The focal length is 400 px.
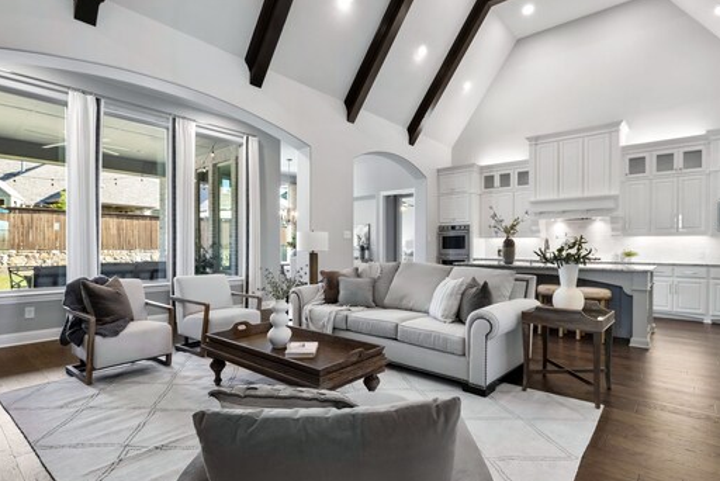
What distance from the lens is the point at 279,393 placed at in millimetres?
1047

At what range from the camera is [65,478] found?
205 centimetres

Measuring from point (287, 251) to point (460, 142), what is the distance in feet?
20.8

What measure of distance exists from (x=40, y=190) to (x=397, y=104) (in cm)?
521

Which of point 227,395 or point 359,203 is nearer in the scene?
point 227,395

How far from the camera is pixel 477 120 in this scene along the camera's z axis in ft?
27.9

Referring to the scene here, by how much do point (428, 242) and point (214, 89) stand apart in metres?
4.90

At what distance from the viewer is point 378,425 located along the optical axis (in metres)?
0.81

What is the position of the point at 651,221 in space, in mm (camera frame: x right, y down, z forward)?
(4565, -293, 6080)

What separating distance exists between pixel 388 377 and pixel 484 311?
108 centimetres

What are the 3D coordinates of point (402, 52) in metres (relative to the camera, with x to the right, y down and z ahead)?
(0.66, -2.84, 6.14)

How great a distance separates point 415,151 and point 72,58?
5.48 m

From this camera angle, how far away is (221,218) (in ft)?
22.1

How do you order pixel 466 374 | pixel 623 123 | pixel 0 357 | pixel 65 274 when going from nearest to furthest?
1. pixel 466 374
2. pixel 0 357
3. pixel 65 274
4. pixel 623 123

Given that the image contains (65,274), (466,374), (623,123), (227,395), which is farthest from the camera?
(623,123)

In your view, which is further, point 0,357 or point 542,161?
point 542,161

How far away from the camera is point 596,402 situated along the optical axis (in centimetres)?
278

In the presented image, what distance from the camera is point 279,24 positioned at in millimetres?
4664

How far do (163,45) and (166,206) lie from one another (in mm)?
2400

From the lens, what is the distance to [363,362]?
282 centimetres

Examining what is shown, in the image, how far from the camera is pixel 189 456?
2247 millimetres

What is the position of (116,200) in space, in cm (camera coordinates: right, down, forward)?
(-330, -54, 559)

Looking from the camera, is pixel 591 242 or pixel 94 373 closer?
pixel 94 373
